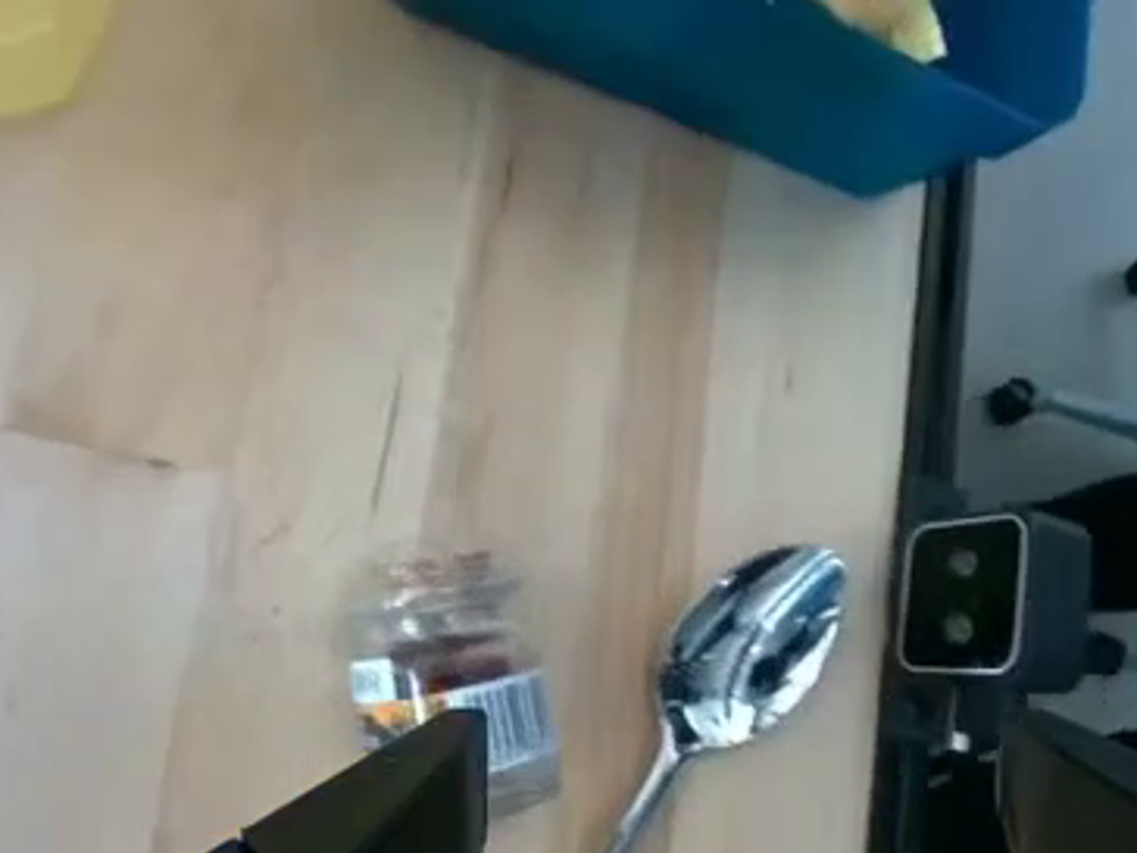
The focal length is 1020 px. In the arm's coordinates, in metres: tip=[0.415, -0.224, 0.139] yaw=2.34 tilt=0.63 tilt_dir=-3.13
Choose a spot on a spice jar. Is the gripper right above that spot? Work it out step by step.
Spice jar: at (454, 663)
Going straight down, the gripper lands at: (426, 706)
Error right in the image ≈ -0.004 m
Error up in the image ≈ 0.011 m
Image right, in the arm's axes = (cos(yaw), sin(yaw)) = (cos(2.34), sin(2.34)) = (-0.696, 0.718)
Image up, in the arm's axes = (-sin(yaw), cos(yaw)) = (-0.718, -0.696)
Move = error right × image right + error up × image up = -0.004 × (-0.696, 0.718) + 0.011 × (-0.718, -0.696) = (-0.005, -0.011) m
Target = tip + move = (0.415, -0.224) + (-0.005, -0.011) = (0.410, -0.235) m
Length of the move = √((-0.005)² + (-0.011)²) = 0.012 m
Lined up (within 0.02 m)? 0.012 < 0.02, so yes
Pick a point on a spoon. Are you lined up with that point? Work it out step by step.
Spoon: at (716, 695)
Going straight down, the gripper lands at: (426, 706)
Error right in the image ≈ 0.071 m
Error up in the image ≈ 0.002 m
Image right, in the arm's axes = (cos(yaw), sin(yaw)) = (cos(2.34), sin(2.34)) = (-0.696, 0.718)
Image up, in the arm's axes = (-sin(yaw), cos(yaw)) = (-0.718, -0.696)
Move = error right × image right + error up × image up = 0.071 × (-0.696, 0.718) + 0.002 × (-0.718, -0.696) = (-0.051, 0.050) m
Target = tip + move = (0.415, -0.224) + (-0.051, 0.050) = (0.364, -0.174) m
Length of the move = √((-0.051)² + 0.050²) = 0.071 m
Lined up (within 0.02 m)? 0.071 ≥ 0.02, so no
